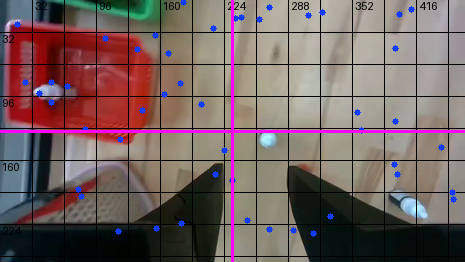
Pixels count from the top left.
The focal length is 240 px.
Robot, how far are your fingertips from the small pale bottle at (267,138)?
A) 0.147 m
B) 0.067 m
A

